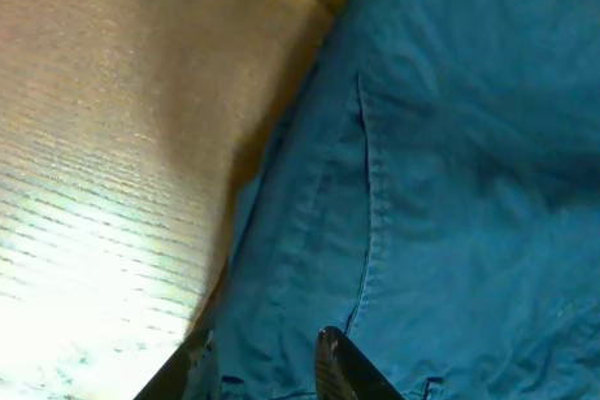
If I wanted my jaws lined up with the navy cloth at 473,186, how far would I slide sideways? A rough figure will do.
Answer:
About 12 cm right, I think.
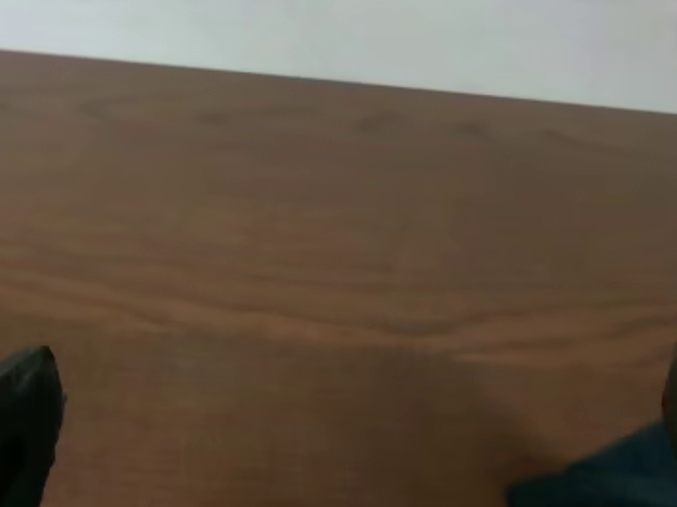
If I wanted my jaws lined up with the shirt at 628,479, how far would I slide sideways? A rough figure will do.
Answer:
About 11 cm right, I think.
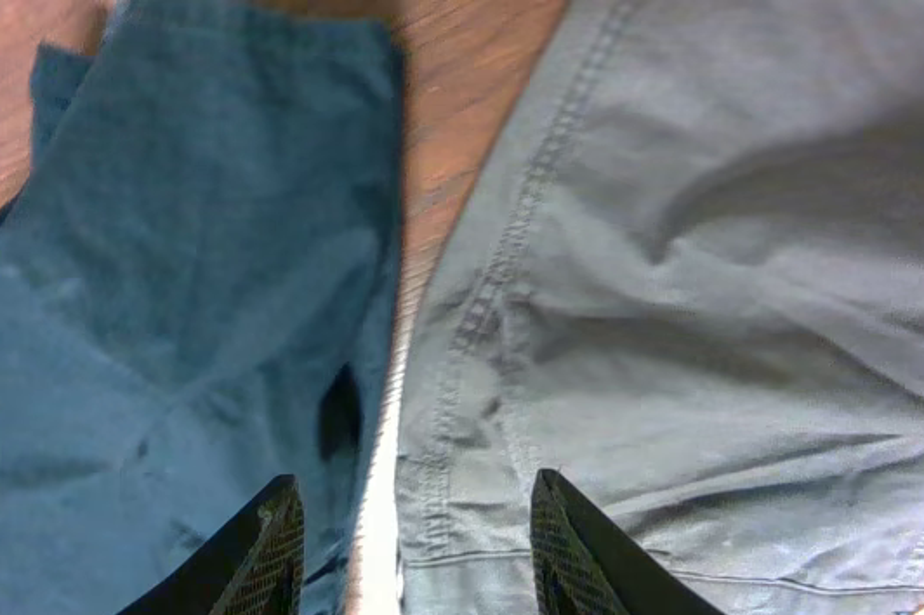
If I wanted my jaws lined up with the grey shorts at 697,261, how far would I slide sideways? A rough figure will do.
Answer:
About 12 cm right, I think.
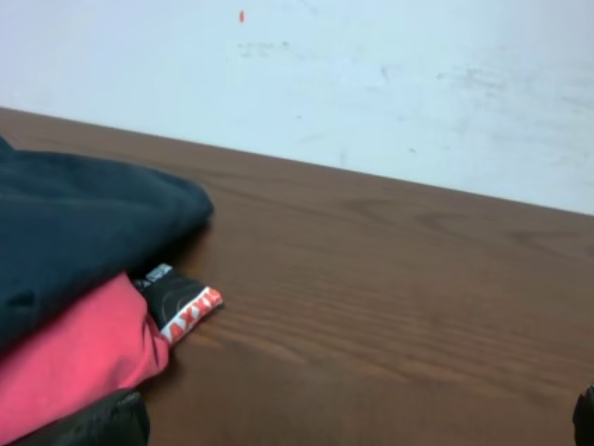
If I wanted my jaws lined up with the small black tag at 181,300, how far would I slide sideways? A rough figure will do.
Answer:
About 13 cm left, I think.
